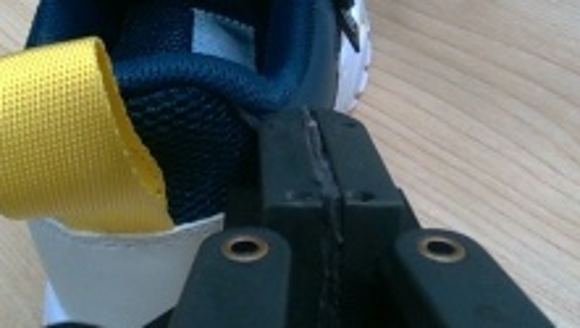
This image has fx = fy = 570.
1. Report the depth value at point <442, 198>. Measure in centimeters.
18.9 centimeters from the camera.
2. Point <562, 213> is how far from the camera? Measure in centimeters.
That's 18.2 centimeters.
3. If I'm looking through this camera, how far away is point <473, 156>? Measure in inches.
The depth is 7.8 inches.
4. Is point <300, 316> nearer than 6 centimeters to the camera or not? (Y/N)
N
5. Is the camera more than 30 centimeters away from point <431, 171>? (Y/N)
N
